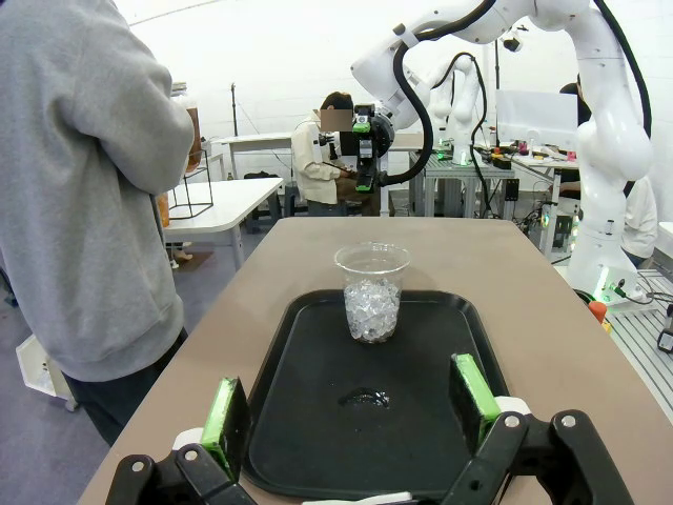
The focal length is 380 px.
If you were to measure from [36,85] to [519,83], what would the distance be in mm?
3670

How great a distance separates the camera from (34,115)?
30.5 centimetres

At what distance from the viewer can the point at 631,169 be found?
56.2 cm

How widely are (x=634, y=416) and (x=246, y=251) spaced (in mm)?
2697

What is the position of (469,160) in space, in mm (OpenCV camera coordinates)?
(842, -627, 2279)

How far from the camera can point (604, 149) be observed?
597 millimetres

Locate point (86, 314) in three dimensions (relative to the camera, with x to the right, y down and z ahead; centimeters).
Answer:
(-31.6, 7.0, 40.5)

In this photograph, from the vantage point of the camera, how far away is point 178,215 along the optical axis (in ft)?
3.349

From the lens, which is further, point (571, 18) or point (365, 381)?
point (571, 18)

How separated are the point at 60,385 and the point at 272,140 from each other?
8.409 ft

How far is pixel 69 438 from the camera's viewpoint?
115.4 cm

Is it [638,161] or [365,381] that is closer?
[365,381]

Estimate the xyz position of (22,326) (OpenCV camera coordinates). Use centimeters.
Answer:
(-206.8, 44.5, 186.0)

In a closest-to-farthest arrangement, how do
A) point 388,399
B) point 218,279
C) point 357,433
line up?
point 357,433, point 388,399, point 218,279

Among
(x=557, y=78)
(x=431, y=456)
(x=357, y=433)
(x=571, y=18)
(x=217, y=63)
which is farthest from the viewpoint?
(x=217, y=63)

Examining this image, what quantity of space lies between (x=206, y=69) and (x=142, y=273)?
3.842 meters

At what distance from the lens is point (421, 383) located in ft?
1.306

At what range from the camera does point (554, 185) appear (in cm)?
225.9

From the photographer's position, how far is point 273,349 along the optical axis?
44.5 centimetres

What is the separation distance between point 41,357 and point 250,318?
1.547m

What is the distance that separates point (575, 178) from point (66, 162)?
283.8 cm

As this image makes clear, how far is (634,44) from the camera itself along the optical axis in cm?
211.1

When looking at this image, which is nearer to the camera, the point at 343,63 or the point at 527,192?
the point at 527,192
